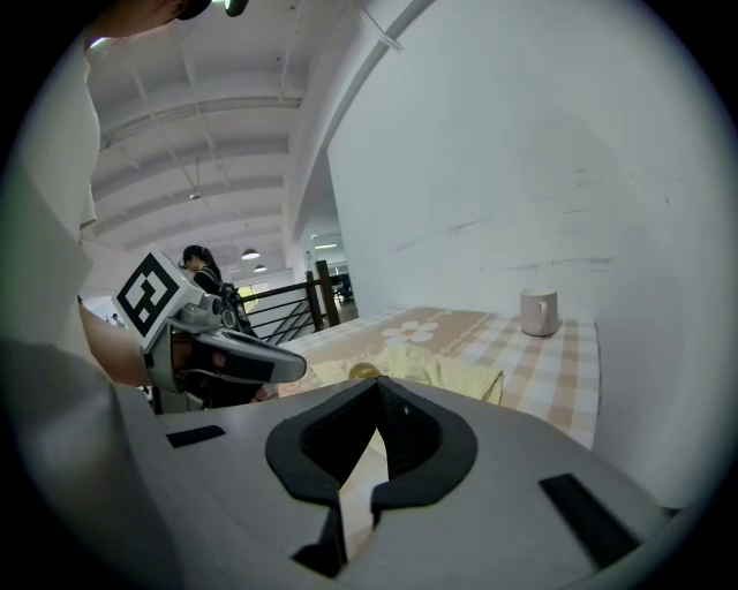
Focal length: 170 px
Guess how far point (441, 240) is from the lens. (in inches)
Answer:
It's about 23.7 inches away.
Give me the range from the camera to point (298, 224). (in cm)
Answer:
The depth is 308.7 centimetres.
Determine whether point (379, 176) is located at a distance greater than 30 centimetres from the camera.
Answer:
Yes
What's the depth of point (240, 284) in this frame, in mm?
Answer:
Somewhere near 4463 millimetres.
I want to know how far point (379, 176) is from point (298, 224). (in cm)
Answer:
The distance is about 286.0 centimetres.
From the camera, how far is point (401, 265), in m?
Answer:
The depth is 0.824 metres.
